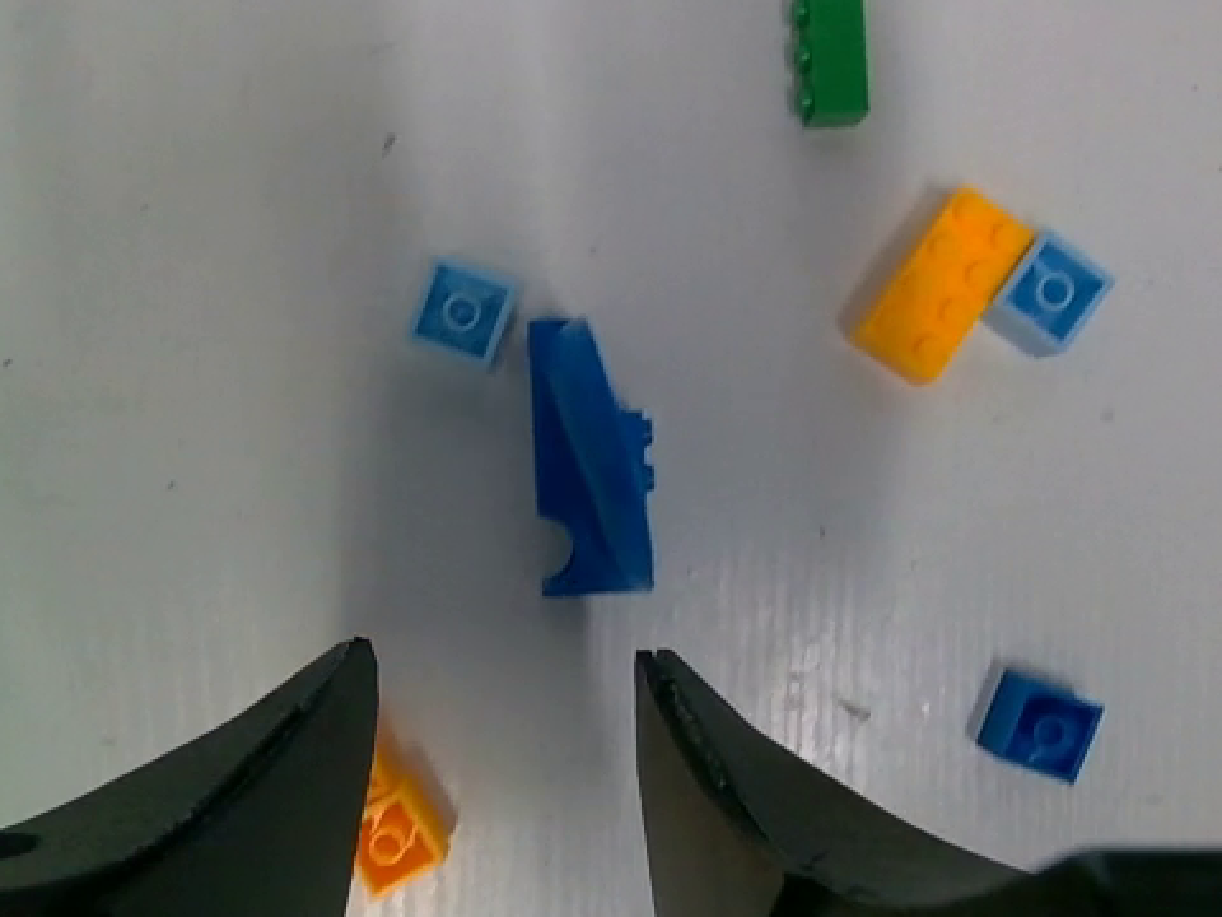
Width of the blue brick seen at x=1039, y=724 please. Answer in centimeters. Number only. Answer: 1.8
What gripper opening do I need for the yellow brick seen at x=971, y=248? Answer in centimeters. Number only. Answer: 1.5
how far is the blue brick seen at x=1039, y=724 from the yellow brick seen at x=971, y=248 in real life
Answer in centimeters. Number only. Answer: 8.8
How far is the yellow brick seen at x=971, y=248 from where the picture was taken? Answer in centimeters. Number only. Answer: 17.6
